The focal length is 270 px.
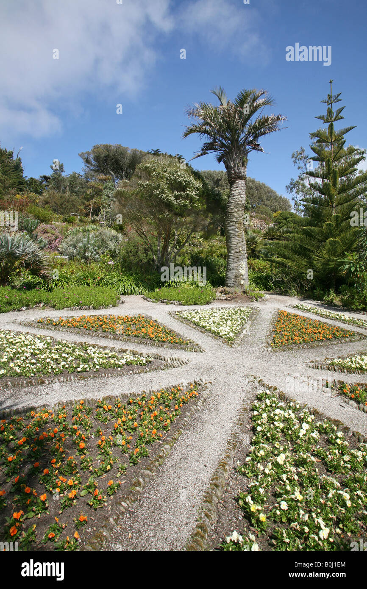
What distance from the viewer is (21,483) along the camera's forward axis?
2342 millimetres

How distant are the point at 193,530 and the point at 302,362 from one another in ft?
12.1

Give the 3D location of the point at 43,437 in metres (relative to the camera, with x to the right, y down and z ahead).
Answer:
(-1.43, 1.46, 2.80)

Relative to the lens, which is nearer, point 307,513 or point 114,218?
point 307,513

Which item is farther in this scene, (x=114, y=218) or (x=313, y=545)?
(x=114, y=218)

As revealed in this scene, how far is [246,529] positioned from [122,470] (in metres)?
1.15

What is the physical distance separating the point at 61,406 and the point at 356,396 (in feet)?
13.1

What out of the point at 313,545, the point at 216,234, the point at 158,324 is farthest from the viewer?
the point at 216,234

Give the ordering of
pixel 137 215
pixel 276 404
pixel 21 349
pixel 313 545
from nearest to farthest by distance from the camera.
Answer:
pixel 313 545 → pixel 276 404 → pixel 21 349 → pixel 137 215

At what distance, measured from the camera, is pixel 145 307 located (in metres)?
8.93

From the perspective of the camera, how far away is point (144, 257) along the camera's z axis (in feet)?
42.8

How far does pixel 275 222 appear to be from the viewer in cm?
2012

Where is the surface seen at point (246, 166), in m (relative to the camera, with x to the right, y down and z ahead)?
(2.52, -5.18, 11.06)

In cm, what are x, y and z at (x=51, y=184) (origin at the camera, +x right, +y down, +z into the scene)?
(-1810, -1503, 3744)

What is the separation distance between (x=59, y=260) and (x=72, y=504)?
34.6ft

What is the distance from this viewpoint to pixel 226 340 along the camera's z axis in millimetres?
6086

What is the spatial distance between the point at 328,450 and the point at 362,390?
1.56 metres

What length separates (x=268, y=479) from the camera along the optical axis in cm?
248

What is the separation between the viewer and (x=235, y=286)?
1129 centimetres

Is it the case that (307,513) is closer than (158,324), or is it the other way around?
(307,513)

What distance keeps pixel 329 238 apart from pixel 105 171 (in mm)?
33719

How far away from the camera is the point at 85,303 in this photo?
8.45 meters

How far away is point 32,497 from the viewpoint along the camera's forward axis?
7.22ft
